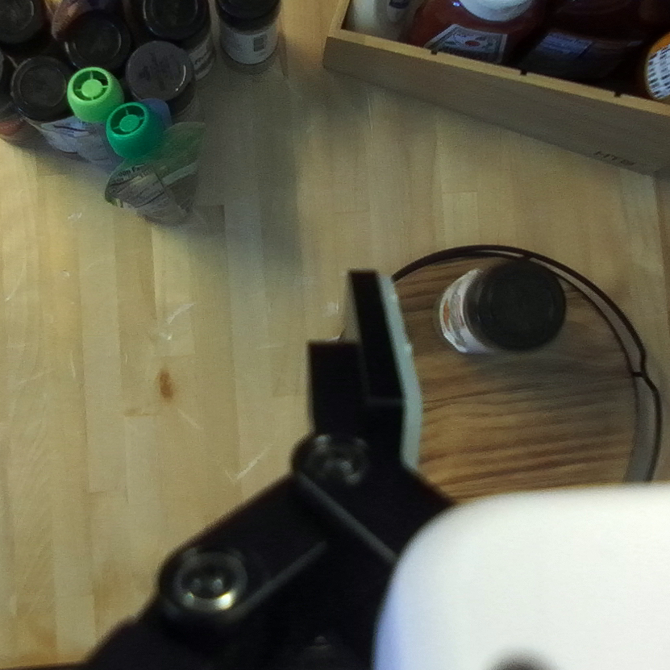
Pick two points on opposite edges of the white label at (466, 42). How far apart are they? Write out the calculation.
Actual size ≈ 4.8 cm
Edges: (434, 36), (503, 49)
Apparent size = √((503 - 434)² + (49 - 36)²) = 70 px
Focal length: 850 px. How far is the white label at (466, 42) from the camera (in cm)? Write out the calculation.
Depth = focal length · actual size / apparent size = 850 · 4.8 / 70 = 58.3 cm
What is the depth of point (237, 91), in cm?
65.7
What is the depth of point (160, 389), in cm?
63.7
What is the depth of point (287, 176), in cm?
65.3
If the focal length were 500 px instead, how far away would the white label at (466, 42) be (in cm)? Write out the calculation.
Depth = focal length · actual size / apparent size = 500 · 4.8 / 70 = 34.3 cm
